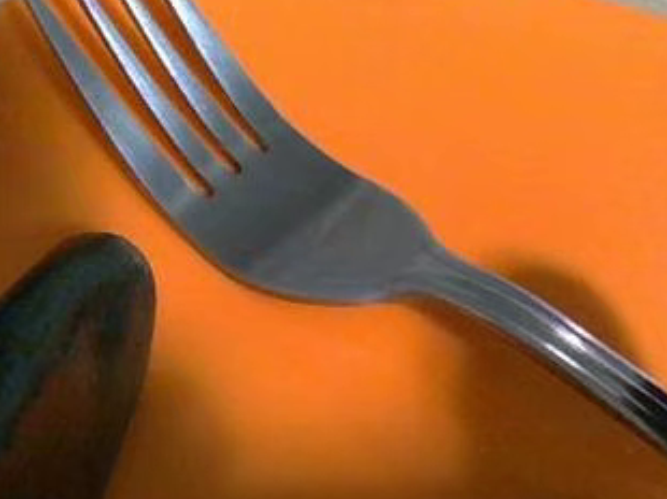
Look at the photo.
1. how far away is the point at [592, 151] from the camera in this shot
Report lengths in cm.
about 13.6 cm
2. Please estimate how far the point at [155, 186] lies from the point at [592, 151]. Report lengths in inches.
about 2.7 in
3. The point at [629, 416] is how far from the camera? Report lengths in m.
about 0.103 m
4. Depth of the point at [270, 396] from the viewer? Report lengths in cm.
about 10.4 cm
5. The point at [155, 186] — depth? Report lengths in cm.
about 11.7 cm
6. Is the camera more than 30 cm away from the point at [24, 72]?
nope
